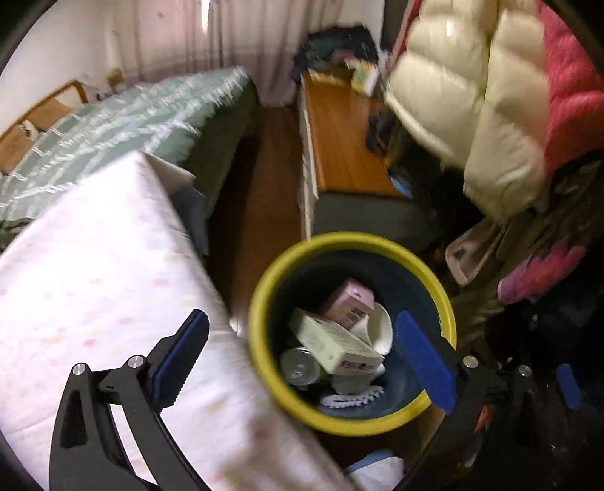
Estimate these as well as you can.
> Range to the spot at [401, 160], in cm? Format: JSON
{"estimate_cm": 53.7}
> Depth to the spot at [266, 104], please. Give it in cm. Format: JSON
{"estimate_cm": 237.4}
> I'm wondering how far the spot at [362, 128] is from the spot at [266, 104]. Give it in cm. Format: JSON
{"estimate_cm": 211.7}
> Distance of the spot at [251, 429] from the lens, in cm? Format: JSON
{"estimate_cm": 12.0}
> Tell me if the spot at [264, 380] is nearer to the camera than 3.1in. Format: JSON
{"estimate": false}
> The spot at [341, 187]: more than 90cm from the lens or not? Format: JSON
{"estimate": false}
